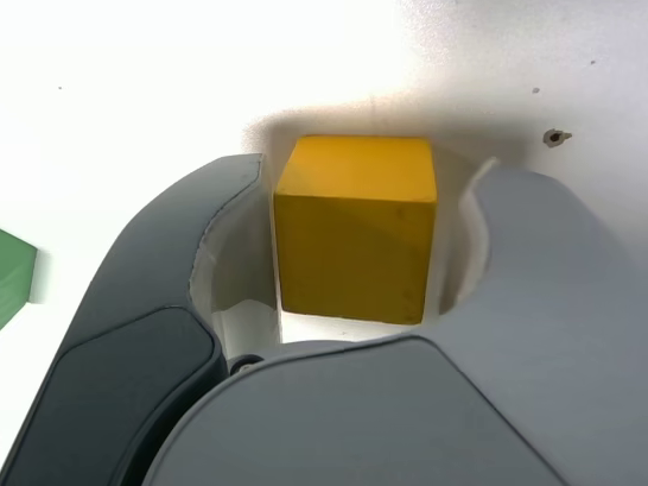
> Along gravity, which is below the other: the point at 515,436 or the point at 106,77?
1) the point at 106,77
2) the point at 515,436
1) the point at 106,77
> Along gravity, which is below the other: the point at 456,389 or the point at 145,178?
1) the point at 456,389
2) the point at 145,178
2) the point at 145,178
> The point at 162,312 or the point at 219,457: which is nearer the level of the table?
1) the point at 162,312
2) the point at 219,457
1) the point at 162,312
